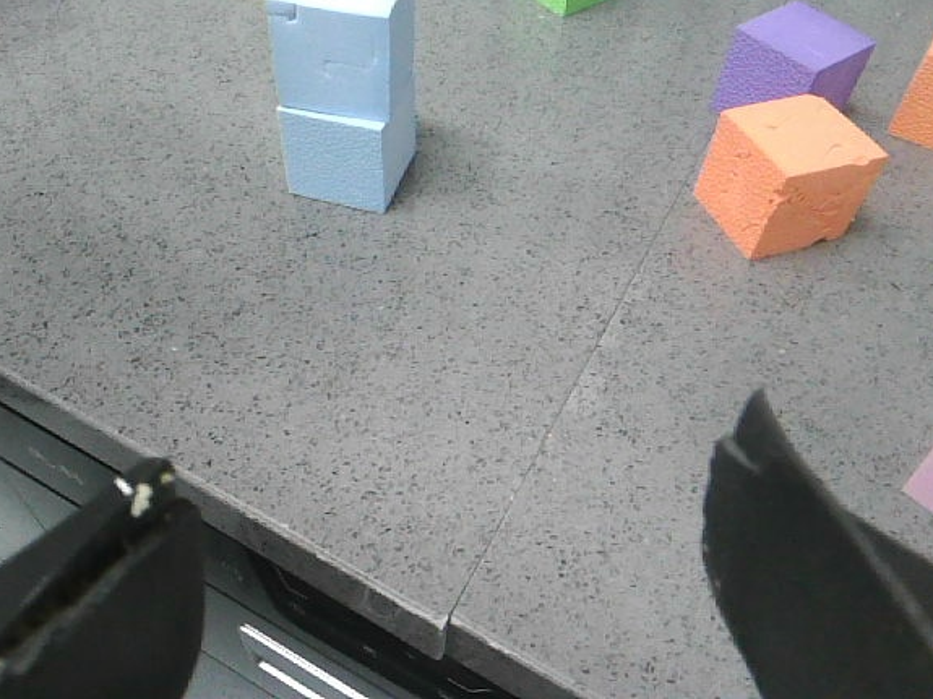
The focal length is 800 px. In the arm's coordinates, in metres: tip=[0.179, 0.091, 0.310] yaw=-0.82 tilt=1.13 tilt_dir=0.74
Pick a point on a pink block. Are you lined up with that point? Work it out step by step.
Pink block: at (930, 487)
Where the gripper would land if it went straight down: below the picture
Error right in the picture: about 0.206 m
Error up in the picture: about 0.118 m
Picture right, in the arm's axes = (cos(yaw), sin(yaw)) = (cos(-0.82), sin(-0.82)) = (0.682, -0.731)
Picture up, in the arm's axes = (-sin(yaw), cos(yaw)) = (0.731, 0.682)
Move = error right * picture right + error up * picture up = 0.206 * (0.682, -0.731) + 0.118 * (0.731, 0.682) = (0.227, -0.070) m
Goal = tip + move = (0.179, 0.091) + (0.227, -0.070) = (0.406, 0.021) m
Distance to move = sqrt(0.227^2 + (-0.070)^2) = 0.238 m
Lined up (within 0.02 m)? 0.238 >= 0.02, so no
